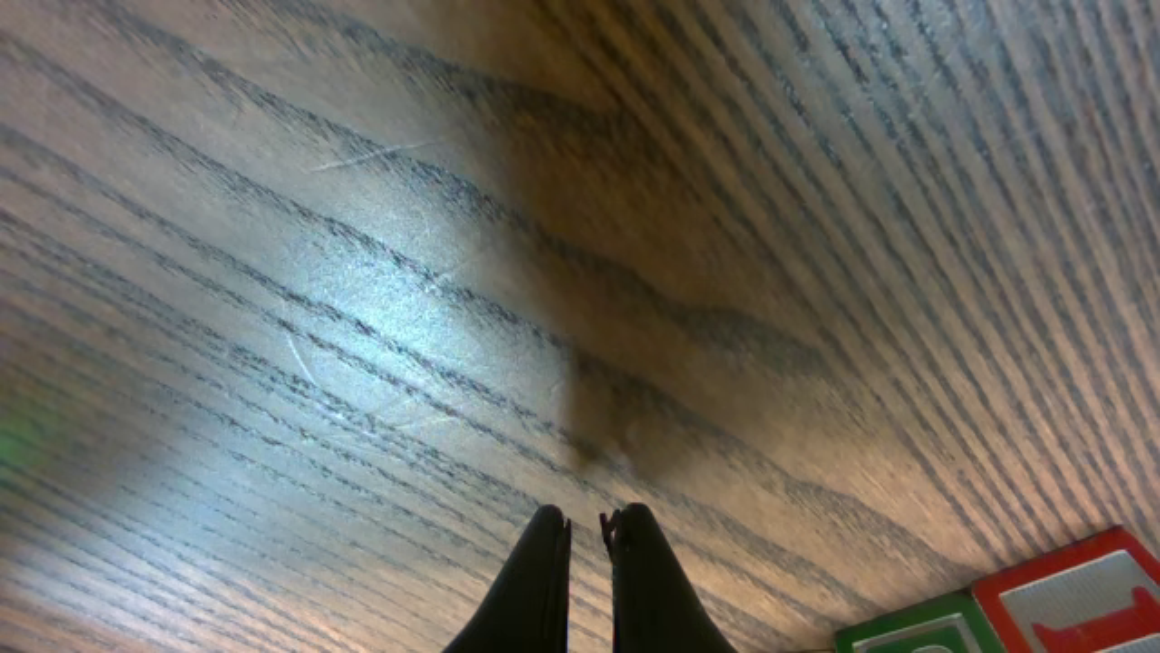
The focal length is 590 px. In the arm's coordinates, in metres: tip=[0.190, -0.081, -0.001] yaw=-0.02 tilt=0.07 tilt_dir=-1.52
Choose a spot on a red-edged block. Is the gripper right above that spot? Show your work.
Red-edged block: at (1073, 601)
Where the gripper would land: (576, 483)
Gap right in the image ≈ 0.089 m
Gap up in the image ≈ -0.018 m
Image right, in the arm's axes = (cos(yaw), sin(yaw)) = (cos(-0.02), sin(-0.02)) = (1.000, -0.020)
Image up, in the arm's axes = (-sin(yaw), cos(yaw)) = (0.020, 1.000)
Move = gap right · image right + gap up · image up = 0.089 · (1.000, -0.020) + (-0.018) · (0.020, 1.000) = (0.089, -0.020) m
Goal = tip + move = (0.190, -0.081) + (0.089, -0.020) = (0.279, -0.101) m
Length of the move = √(0.089² + (-0.020)²) = 0.091 m
Lined up (within 0.02 m)? 0.091 ≥ 0.02, so no
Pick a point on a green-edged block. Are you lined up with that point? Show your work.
Green-edged block: at (939, 624)
Where the gripper would land: (576, 483)
Gap right in the image ≈ 0.073 m
Gap up in the image ≈ -0.033 m
Image right, in the arm's axes = (cos(yaw), sin(yaw)) = (cos(-0.02), sin(-0.02)) = (1.000, -0.020)
Image up, in the arm's axes = (-sin(yaw), cos(yaw)) = (0.020, 1.000)
Move = gap right · image right + gap up · image up = 0.073 · (1.000, -0.020) + (-0.033) · (0.020, 1.000) = (0.072, -0.034) m
Goal = tip + move = (0.190, -0.081) + (0.072, -0.034) = (0.262, -0.115) m
Length of the move = √(0.072² + (-0.034)²) = 0.080 m
Lined up (within 0.02 m)? 0.080 ≥ 0.02, so no
